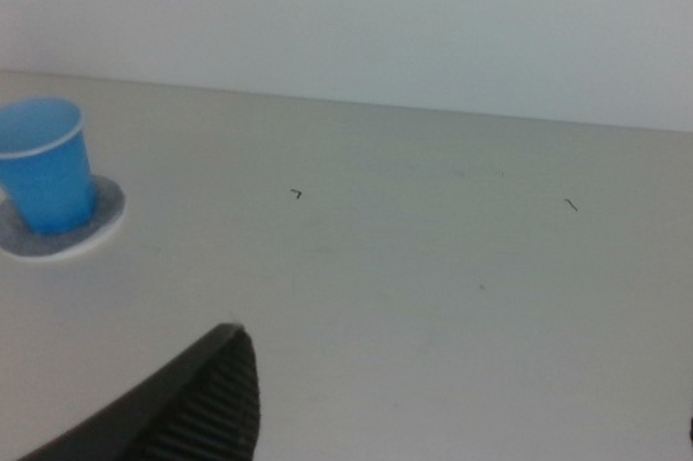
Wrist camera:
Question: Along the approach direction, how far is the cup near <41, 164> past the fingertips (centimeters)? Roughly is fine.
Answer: 34 cm along the approach axis.

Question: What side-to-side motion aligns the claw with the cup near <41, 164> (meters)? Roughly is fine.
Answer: Close to 0.26 m left.

